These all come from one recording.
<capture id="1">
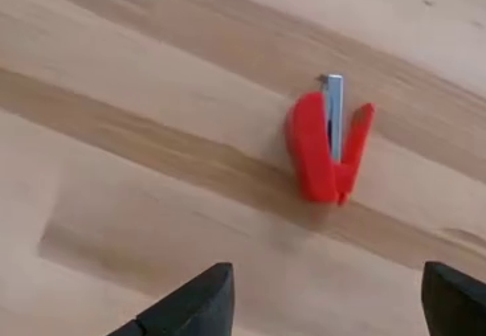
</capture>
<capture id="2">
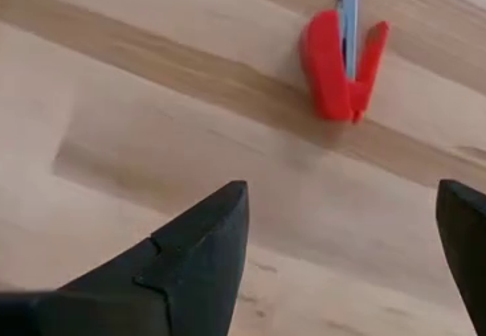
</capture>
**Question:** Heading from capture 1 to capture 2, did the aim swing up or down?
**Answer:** down

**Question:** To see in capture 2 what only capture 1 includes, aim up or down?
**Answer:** up

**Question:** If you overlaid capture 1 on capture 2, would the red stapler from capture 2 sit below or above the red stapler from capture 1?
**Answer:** above

